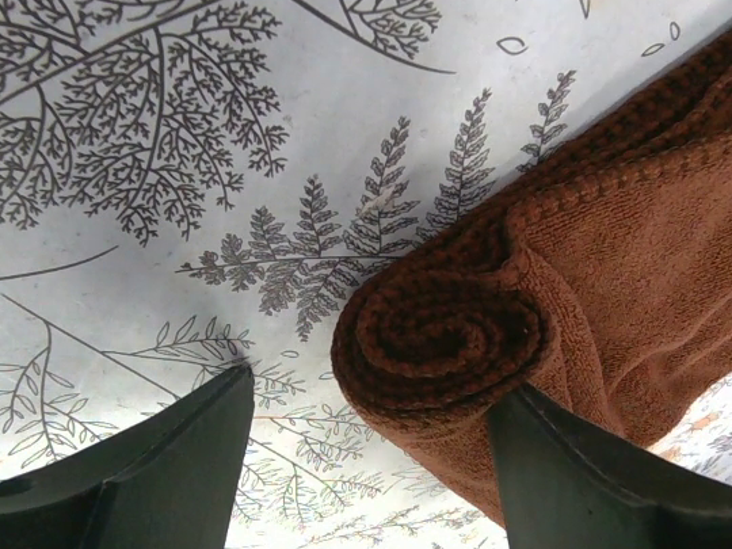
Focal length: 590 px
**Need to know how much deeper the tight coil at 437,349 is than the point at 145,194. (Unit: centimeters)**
Around 2.3 centimeters, I think.

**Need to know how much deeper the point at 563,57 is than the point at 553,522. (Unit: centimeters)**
Around 2.9 centimeters, I think.

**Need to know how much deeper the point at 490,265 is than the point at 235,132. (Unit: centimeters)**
Around 2.8 centimeters, I think.

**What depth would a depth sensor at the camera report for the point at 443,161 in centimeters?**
The depth is 12.6 centimeters.

